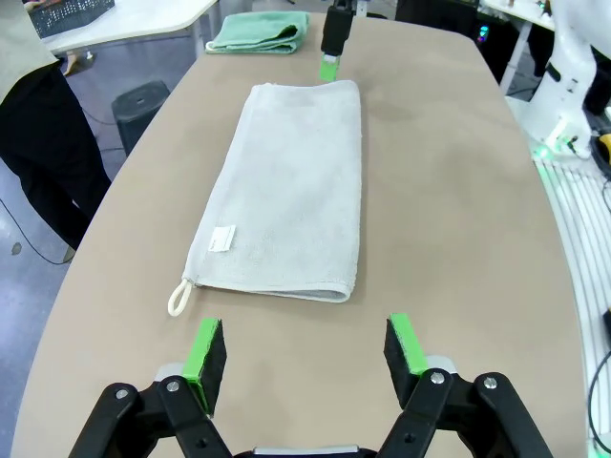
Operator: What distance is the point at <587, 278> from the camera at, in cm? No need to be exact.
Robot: Around 48 cm
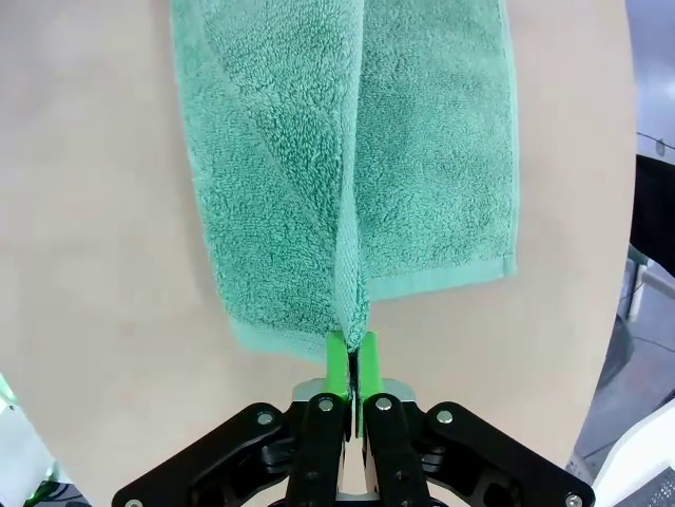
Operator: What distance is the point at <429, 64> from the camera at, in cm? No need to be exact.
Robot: Around 21 cm
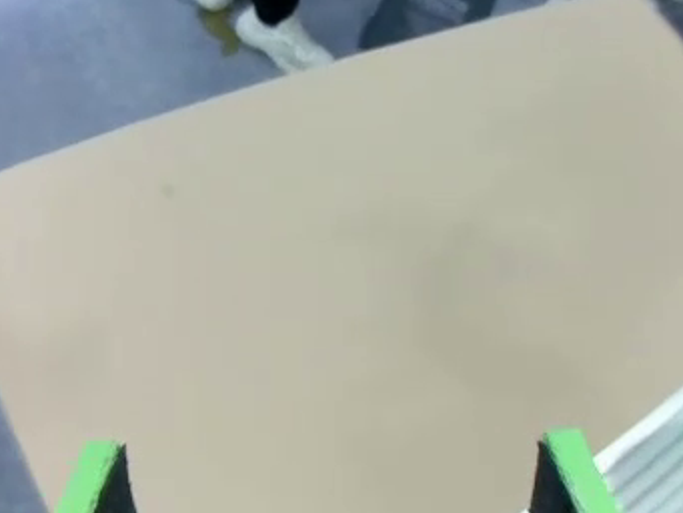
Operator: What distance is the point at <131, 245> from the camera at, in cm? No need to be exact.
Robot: Around 77 cm
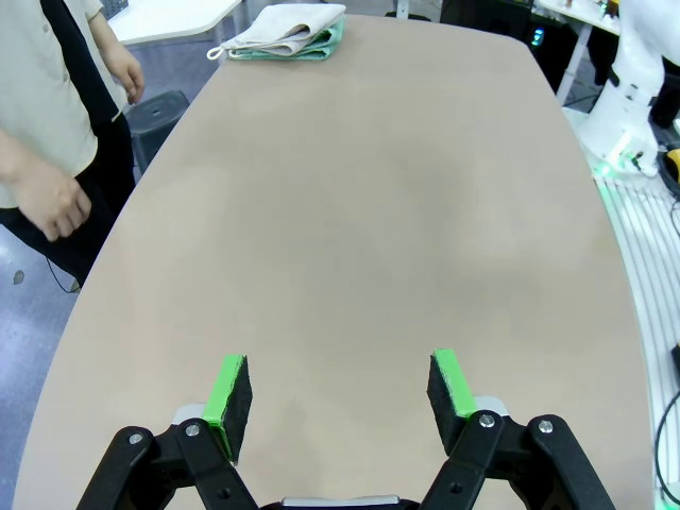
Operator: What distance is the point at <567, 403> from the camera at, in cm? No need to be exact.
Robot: Around 29 cm
